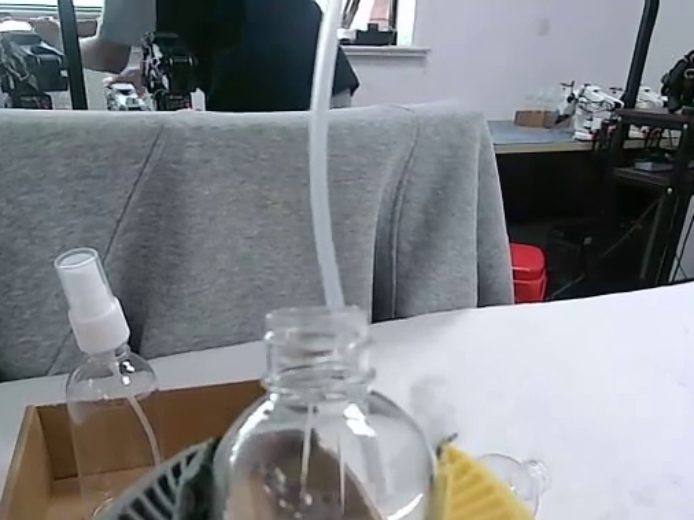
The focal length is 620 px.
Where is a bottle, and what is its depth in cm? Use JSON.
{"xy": [322, 474], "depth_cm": 10.3}
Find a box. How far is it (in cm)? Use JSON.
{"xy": [43, 511], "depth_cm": 34.9}
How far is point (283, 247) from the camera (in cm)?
50.6
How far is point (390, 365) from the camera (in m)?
0.497
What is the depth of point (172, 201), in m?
0.465
